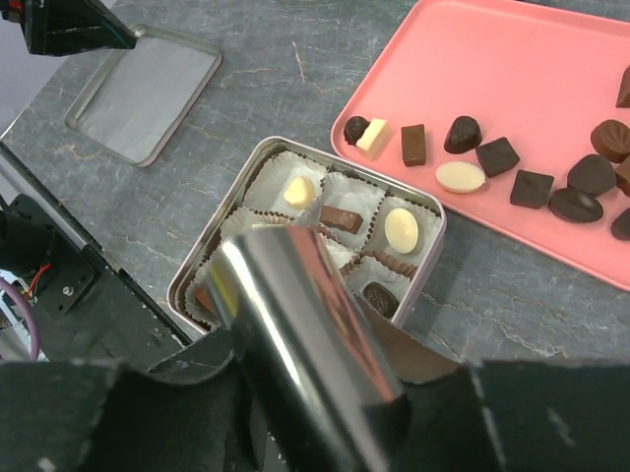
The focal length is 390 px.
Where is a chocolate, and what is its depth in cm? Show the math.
Position in the image: (461, 177)
Endpoints: (436, 177), (485, 177)
Span in the image = 485 - 436 = 49 px
Real span ≈ 4.0 cm
Depth = focal length · real span / span in the image = 390 · 4.0 / 49 = 31.8 cm
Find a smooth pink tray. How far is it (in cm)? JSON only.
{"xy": [511, 60], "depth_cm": 36.3}
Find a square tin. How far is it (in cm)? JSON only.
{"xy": [430, 258], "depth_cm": 28.5}
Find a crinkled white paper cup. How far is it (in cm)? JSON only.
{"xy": [346, 188], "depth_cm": 35.1}
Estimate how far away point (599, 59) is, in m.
0.337
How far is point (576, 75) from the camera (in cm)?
34.0
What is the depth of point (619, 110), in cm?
32.0
